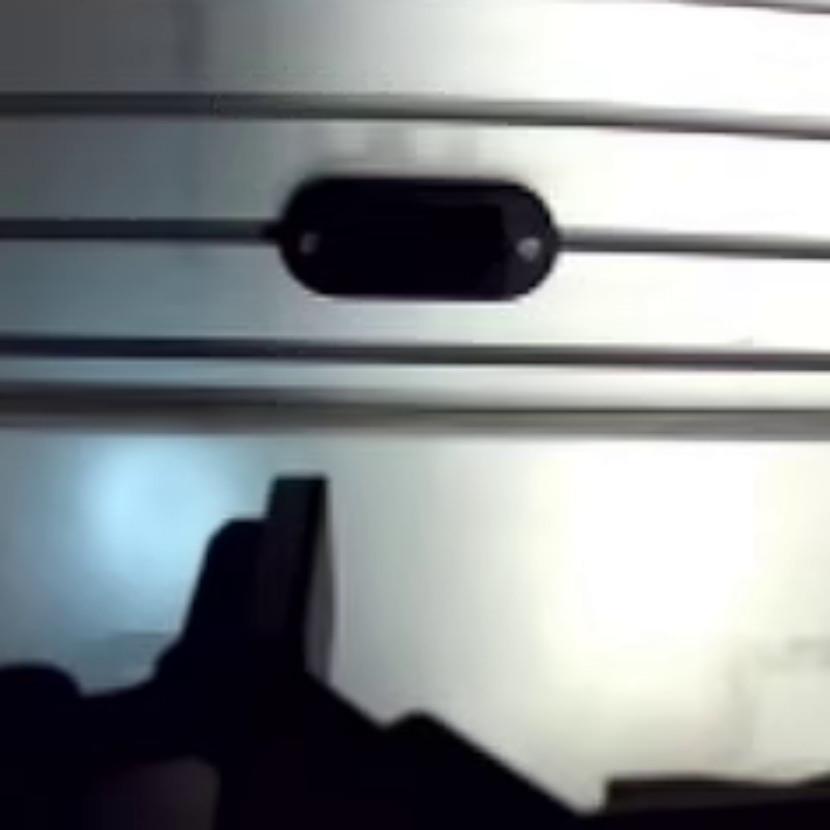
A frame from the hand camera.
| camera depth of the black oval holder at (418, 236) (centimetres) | 49.7 |
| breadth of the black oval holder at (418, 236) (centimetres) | 4.6 |
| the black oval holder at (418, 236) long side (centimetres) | 11.0 |
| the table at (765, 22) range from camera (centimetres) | 47.8 |
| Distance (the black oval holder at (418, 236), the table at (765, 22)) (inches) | 6.0 |
